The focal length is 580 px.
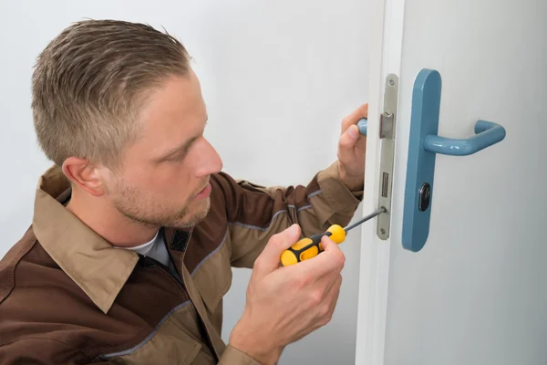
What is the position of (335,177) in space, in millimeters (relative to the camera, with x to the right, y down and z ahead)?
(113, -9, 1045)

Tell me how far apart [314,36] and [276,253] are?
0.57 meters

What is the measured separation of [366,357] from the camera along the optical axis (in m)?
0.76

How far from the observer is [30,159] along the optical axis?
1500mm

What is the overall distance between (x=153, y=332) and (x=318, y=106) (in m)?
0.58

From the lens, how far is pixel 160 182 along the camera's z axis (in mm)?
906

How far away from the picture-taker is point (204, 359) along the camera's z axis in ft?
3.26

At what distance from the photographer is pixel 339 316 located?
4.61ft

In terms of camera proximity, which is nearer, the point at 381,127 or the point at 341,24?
the point at 381,127

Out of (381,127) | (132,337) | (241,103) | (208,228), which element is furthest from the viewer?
(241,103)

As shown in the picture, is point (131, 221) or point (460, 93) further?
point (131, 221)

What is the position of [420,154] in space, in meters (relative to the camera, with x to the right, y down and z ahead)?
(0.17, -0.03, 0.68)

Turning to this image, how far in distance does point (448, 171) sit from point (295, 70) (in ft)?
1.76

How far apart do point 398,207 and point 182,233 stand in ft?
1.48

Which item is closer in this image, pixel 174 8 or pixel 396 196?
pixel 396 196

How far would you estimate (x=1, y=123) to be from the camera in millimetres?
1464

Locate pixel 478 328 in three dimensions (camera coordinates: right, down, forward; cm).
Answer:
(34, 24, 97)

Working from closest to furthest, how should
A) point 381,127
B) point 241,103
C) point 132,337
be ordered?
point 381,127 < point 132,337 < point 241,103

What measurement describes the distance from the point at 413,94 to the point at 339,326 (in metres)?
0.88

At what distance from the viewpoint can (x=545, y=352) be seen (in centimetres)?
130

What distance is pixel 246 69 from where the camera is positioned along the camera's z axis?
1271 mm

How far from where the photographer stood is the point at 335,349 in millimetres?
1461

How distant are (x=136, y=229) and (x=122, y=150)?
168 mm
